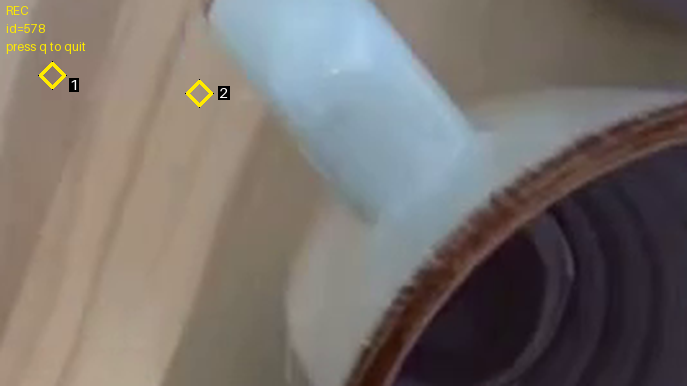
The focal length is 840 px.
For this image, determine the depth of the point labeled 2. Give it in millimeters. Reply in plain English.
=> Around 309 mm.
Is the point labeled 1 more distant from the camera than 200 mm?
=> yes
